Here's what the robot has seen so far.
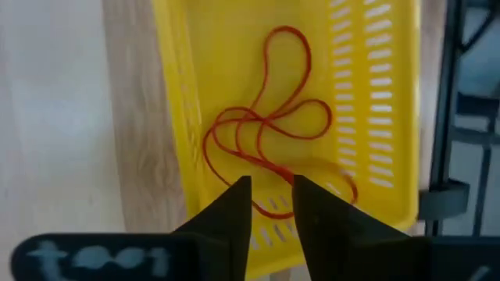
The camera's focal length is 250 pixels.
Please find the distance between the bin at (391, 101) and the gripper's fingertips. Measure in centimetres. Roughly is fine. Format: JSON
{"estimate_cm": 7}

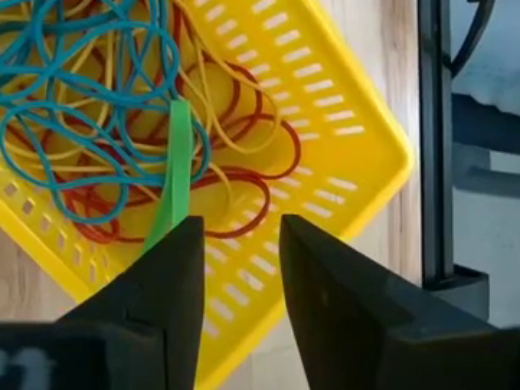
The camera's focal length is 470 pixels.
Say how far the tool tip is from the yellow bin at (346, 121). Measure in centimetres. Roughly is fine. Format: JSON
{"estimate_cm": 8}

